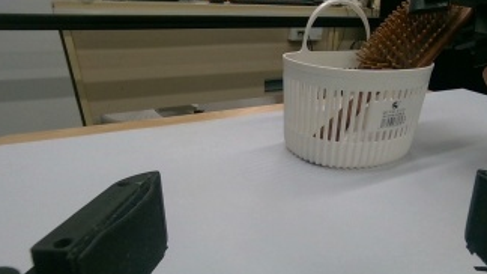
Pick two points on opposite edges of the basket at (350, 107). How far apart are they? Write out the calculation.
True size ~ 14.3 cm
Opposite edges: (284, 69), (420, 106)
Size in pixels = sqrt((420 - 284)**2 + (106 - 69)**2) = 141 px
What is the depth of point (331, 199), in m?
0.289
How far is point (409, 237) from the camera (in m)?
0.245
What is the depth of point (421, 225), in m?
0.258
